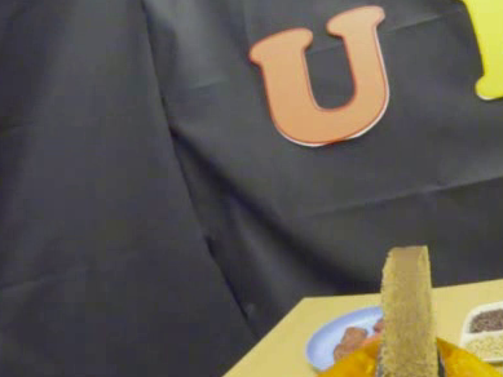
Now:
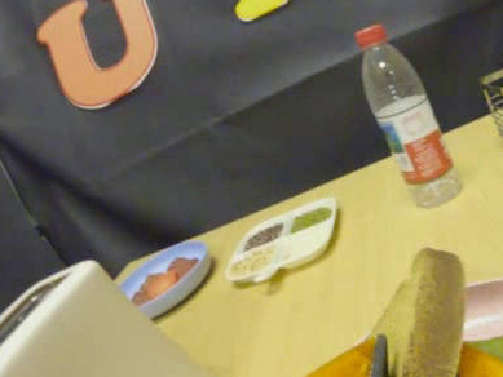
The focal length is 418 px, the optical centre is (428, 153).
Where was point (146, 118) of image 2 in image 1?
[360, 168]
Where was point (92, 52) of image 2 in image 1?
[312, 88]
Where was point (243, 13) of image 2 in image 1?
[483, 91]
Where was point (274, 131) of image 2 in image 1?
[493, 210]
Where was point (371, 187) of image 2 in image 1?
out of view
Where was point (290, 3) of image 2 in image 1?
out of view
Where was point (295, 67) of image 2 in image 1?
out of view
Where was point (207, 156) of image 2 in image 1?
[418, 220]
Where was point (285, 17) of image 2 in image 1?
out of view
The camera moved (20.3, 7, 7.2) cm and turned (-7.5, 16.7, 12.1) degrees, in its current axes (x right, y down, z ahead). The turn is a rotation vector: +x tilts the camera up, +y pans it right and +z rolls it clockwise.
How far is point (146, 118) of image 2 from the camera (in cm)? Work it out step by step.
In image 1: (360, 168)
Lens distortion: too large to triangulate
Estimated depth ≈ 71.4 cm
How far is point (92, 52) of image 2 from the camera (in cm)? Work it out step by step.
In image 1: (312, 88)
Lens distortion: too large to triangulate
Estimated depth ≈ 65.5 cm
